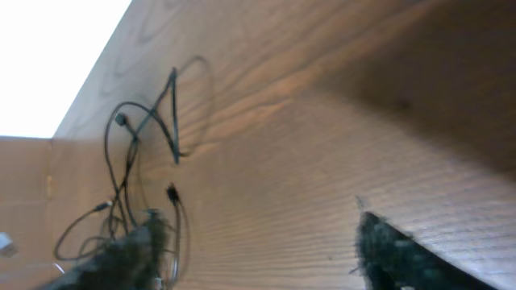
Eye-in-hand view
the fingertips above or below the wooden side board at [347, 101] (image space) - Below.
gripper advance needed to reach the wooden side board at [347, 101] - 119 millimetres.
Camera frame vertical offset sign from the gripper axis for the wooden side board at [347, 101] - Up.
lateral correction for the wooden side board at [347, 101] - Right.
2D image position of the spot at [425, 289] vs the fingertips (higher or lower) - Lower.
